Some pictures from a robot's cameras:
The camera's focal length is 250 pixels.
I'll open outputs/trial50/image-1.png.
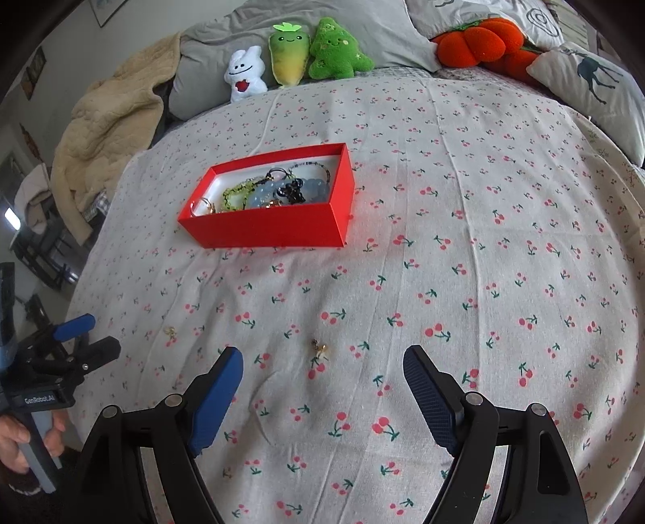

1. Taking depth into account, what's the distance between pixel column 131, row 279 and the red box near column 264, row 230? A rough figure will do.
23 cm
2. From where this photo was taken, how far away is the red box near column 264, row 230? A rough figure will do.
22 cm
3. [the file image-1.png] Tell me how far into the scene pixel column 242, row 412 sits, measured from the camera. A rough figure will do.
16 cm
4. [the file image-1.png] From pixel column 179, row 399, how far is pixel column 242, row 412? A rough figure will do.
11 cm
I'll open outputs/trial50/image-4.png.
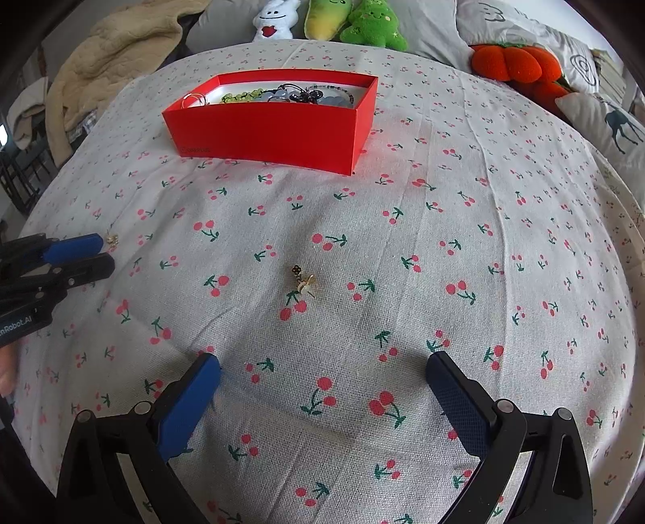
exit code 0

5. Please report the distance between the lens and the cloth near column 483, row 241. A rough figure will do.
14 cm
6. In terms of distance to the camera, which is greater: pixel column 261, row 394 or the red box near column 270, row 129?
the red box near column 270, row 129
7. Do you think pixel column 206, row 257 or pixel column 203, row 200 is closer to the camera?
pixel column 206, row 257
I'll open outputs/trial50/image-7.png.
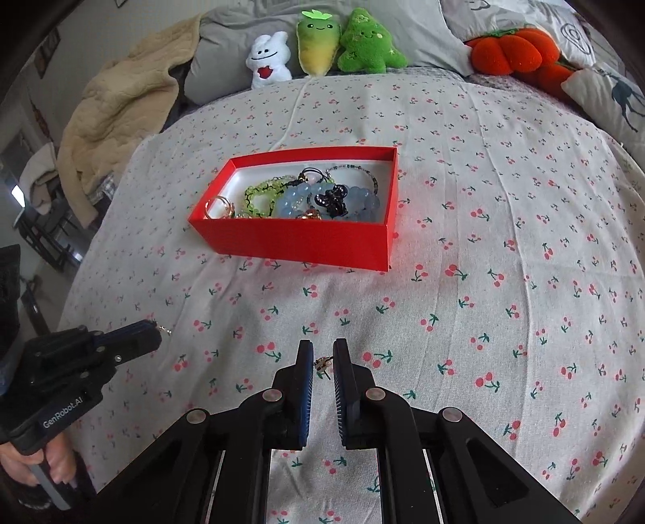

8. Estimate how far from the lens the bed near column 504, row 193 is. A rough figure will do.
20 cm
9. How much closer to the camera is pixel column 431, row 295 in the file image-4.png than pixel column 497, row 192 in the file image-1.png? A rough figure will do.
9 cm
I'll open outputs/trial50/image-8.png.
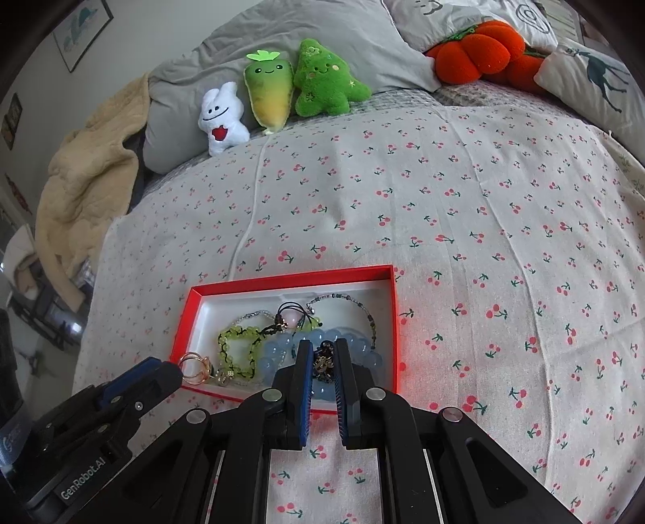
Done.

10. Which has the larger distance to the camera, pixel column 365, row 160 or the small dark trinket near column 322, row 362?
pixel column 365, row 160
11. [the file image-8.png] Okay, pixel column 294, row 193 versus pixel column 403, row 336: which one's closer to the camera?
pixel column 403, row 336
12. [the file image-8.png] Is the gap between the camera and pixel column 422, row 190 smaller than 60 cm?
yep
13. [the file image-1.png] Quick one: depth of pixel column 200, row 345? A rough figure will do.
20 cm
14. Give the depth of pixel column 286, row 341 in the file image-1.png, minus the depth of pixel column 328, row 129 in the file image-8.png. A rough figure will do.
-13 cm
